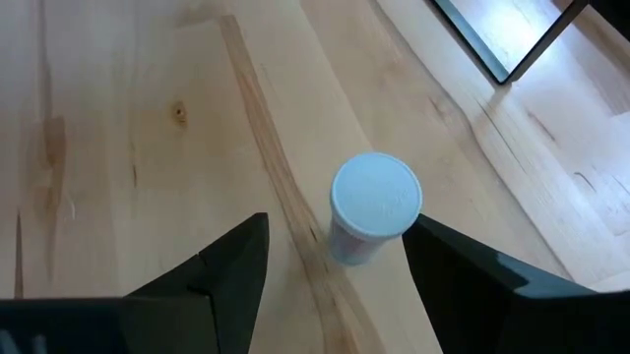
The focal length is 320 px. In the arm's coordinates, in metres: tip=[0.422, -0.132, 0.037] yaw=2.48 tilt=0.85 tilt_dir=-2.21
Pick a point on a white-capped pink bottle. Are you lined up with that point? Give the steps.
White-capped pink bottle: at (374, 205)
Going straight down, the gripper lands at: (343, 228)
Error right in the image ≈ 0.008 m
Error up in the image ≈ 0.000 m
Image right, in the arm's axes = (cos(yaw), sin(yaw)) = (cos(2.48), sin(2.48)) = (-0.789, 0.614)
Image up, in the arm's axes = (-sin(yaw), cos(yaw)) = (-0.614, -0.789)
Move = error right × image right + error up × image up = 0.008 × (-0.789, 0.614) + 0.000 × (-0.614, -0.789) = (-0.006, 0.005) m
Target = tip + move = (0.422, -0.132) + (-0.006, 0.005) = (0.416, -0.127) m
Distance to move = √((-0.006)² + 0.005²) = 0.008 m
Lined up (within 0.02 m)? 0.008 < 0.02, so yes
